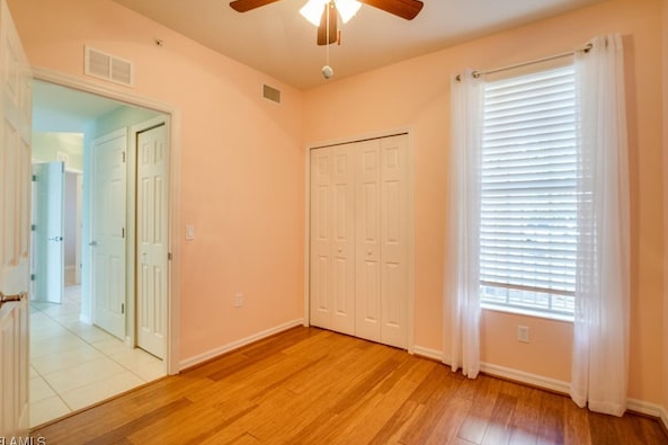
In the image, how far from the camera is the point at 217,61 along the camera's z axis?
2962 millimetres

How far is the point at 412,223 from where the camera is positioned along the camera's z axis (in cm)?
310

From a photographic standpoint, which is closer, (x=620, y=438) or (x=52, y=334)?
(x=620, y=438)

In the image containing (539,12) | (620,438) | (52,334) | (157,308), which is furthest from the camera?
(52,334)

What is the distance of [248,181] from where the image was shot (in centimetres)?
331

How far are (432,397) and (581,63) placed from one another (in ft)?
8.57

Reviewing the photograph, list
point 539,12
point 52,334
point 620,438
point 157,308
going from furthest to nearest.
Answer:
point 52,334 > point 157,308 > point 539,12 > point 620,438

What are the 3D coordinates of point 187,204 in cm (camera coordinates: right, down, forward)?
(-126, -16, 276)

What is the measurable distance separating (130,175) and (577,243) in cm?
393

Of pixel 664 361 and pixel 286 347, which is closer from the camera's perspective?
pixel 664 361

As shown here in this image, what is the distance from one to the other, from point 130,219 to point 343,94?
102 inches

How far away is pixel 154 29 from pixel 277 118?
1.41 m

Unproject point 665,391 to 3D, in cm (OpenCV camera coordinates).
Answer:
(211, 108, 213)

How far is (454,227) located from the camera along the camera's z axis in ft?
8.96

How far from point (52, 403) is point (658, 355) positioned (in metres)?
4.08

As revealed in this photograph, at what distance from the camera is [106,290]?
11.7ft

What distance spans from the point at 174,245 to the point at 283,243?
1.32 metres

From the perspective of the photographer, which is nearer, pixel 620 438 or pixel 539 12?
pixel 620 438

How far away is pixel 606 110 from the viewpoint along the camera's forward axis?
2175mm

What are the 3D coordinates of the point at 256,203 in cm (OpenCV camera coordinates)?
(-82, -20, 340)

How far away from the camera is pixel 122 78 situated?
232cm

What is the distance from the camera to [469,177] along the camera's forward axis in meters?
2.66

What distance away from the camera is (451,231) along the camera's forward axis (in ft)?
9.04
